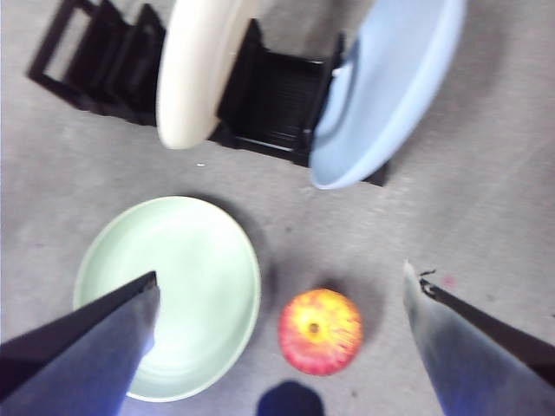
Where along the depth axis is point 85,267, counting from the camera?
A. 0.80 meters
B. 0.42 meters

B

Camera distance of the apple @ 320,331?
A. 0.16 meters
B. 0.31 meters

B

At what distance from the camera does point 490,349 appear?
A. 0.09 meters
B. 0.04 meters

A

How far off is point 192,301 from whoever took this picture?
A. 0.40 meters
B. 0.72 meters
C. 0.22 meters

A

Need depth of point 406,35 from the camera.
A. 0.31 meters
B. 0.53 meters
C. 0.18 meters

A

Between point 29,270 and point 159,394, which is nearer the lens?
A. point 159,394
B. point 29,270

A

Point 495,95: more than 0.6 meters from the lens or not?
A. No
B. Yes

A

